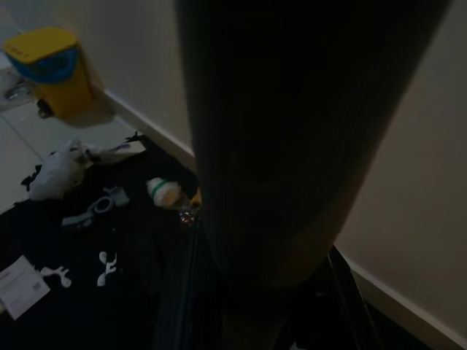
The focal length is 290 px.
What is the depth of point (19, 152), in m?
0.926
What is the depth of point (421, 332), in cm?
60.0
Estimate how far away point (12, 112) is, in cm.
105.5
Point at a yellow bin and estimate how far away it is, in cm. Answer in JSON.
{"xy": [44, 54], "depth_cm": 90.3}
